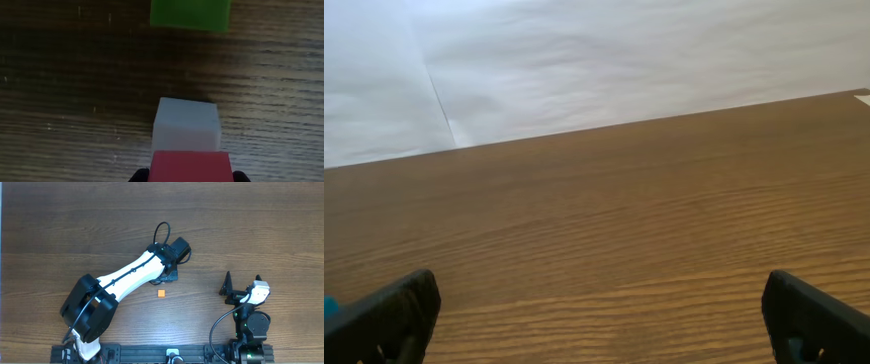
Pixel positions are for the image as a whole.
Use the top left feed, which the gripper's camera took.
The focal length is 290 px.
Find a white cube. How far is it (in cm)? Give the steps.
Location: (186, 126)
Opposite edges: (153, 125), (219, 125)
Apparent size = 219 - 153 = 66 px
Physical size ≈ 2.6 cm
Depth = focal length × physical size / apparent size = 290 × 2.6 / 66 = 11.4 cm
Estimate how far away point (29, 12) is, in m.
0.121
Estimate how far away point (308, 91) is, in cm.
13.2
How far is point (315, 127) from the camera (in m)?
0.137
